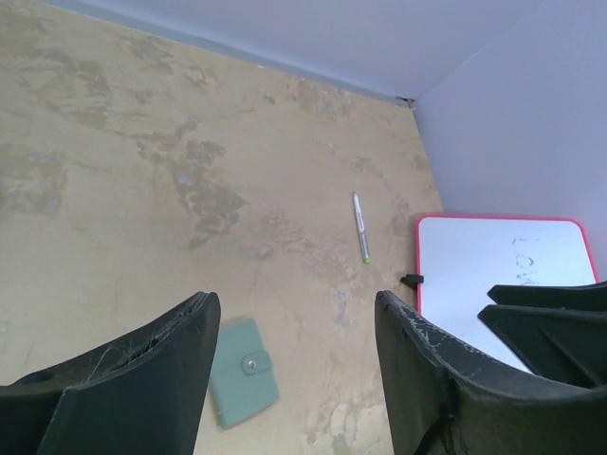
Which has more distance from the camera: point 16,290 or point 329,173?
point 329,173
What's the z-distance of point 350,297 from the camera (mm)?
about 641 millimetres
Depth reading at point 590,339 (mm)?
about 237 millimetres
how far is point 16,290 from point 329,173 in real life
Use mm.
about 479 millimetres
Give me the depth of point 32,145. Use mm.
about 464 millimetres
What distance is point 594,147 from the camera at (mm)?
about 678 millimetres
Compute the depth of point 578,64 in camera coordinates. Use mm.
about 701 millimetres
